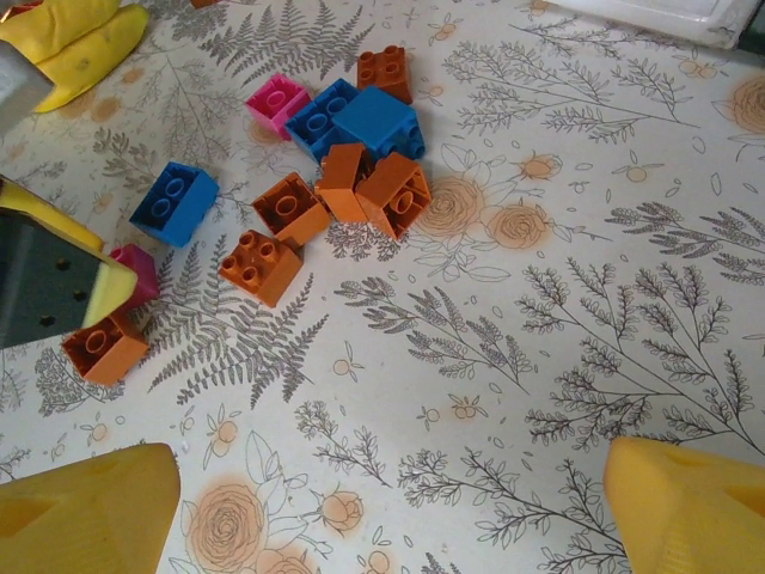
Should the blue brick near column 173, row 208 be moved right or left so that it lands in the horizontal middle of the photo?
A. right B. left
A. right
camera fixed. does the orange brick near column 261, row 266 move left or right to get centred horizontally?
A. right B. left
A. right
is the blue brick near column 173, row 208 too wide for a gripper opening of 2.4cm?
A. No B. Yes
B. Yes
